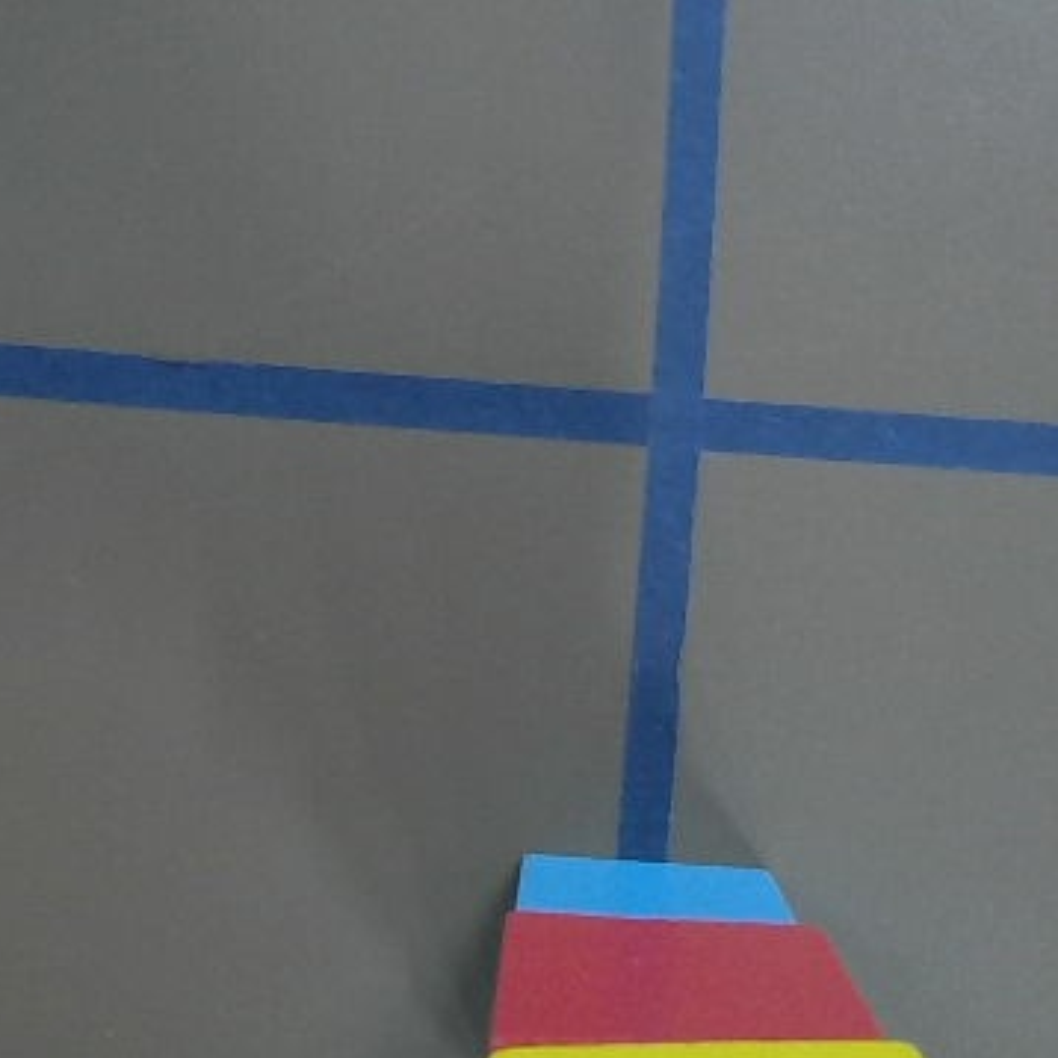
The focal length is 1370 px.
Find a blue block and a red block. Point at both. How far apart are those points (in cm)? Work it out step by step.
Blue block: pixel (560, 885), depth ≈ 25.0 cm
Red block: pixel (586, 976), depth ≈ 19.2 cm
Offset across the image ≈ 0.7 cm
Depth offset = 25.0 − 19.2 = 5.8 cm
Distance = √(offset across the image² + depth offset²) = √(0.7² + 5.8²) = 5.8 cm
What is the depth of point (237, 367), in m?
0.262
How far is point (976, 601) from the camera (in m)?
0.266
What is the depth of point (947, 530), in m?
0.266
